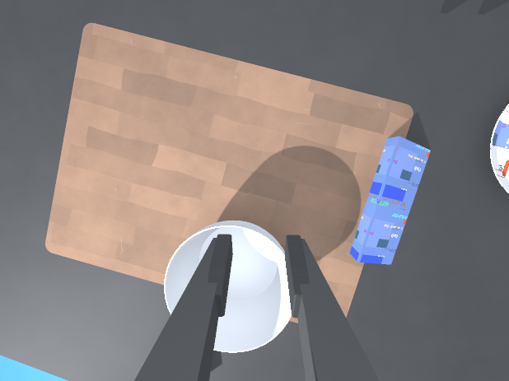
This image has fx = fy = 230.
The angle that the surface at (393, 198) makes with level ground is 26°.
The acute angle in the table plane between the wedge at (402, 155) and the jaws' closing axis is 75°.
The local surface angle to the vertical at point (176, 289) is 7°.
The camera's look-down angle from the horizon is 82°.
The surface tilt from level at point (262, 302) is 68°.
